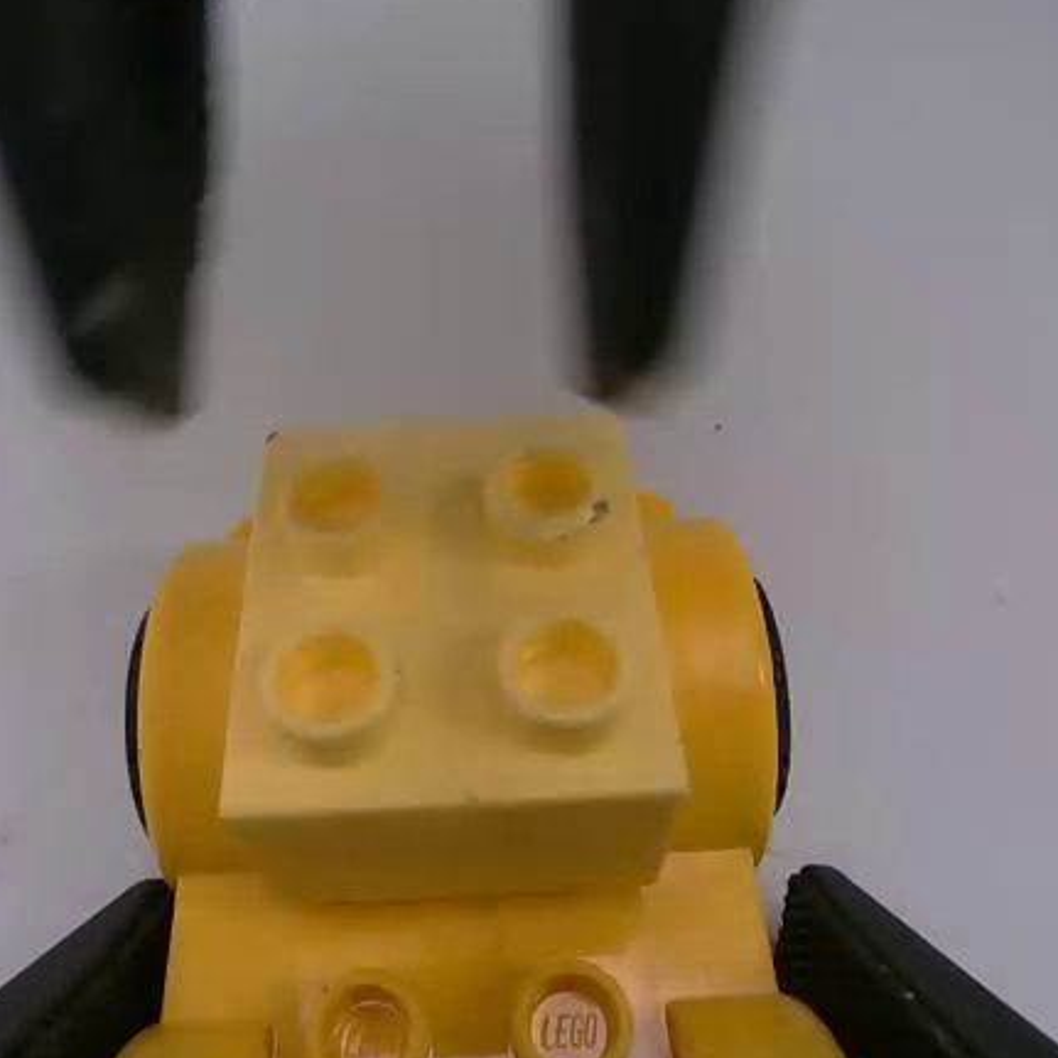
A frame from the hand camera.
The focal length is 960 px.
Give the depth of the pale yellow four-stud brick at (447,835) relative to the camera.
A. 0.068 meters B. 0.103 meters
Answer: A
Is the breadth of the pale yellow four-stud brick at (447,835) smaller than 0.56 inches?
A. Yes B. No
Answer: B
